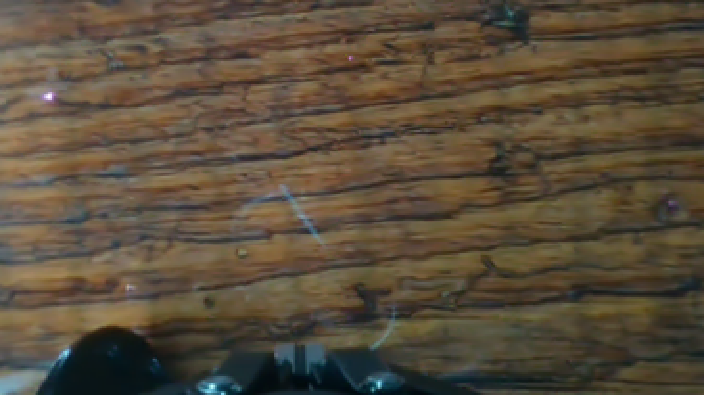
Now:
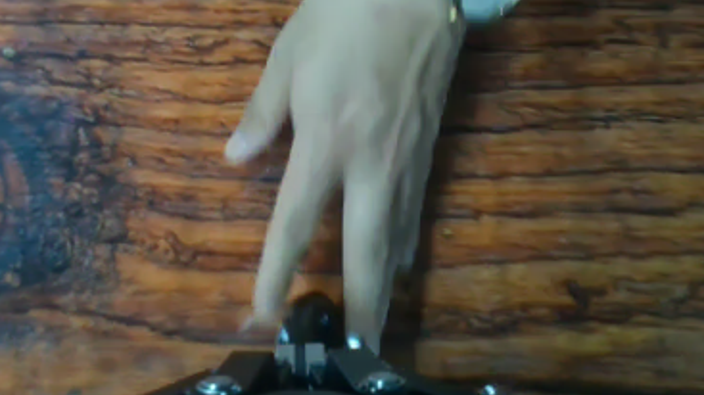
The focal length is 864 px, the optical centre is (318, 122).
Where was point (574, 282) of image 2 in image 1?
[362, 286]
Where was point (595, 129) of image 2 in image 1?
[372, 146]
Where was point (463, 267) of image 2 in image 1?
[260, 282]
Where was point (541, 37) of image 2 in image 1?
[315, 65]
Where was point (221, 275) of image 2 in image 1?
[38, 310]
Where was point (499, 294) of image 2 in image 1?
[294, 302]
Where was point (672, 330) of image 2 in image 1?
[455, 322]
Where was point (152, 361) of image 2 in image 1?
out of view
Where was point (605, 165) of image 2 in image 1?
[383, 179]
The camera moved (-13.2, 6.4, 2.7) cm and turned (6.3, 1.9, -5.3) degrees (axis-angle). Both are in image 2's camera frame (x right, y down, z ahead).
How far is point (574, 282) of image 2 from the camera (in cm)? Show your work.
Match in image 1: (362, 286)
Lens distortion: small
Without the rotation = (362, 286) rotated by (-6.3, -1.9, 5.3) degrees = (314, 389)
Parallax in x = 314 − 574 = -260 px
Pixels from centre = 314 − 318 = -4 px
Depth = (focal length × move right − pixels from centre × move ahead) ÷ parallax = (864 × (-13.2) − (-4) × 2.7) ÷ (-260) = (-11404.8 − (-10.8)) ÷ (-260) = -11394 ÷ (-260) = 43.8 cm
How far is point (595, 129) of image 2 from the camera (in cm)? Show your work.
Match in image 1: (372, 146)
Lens distortion: small
Without the rotation = (372, 146) rotated by (-6.3, -1.9, 5.3) degrees = (337, 245)
Parallax in x = 337 − 595 = -258 px
Pixels from centre = 337 − 318 = 19 px
Depth = (focal length × move right − pixels from centre × move ahead) ÷ parallax = (864 × (-13.2) − 19 × 2.7) ÷ (-258) = (-11404.8 − 51.3) ÷ (-258) = -11456.1 ÷ (-258) = 44.4 cm
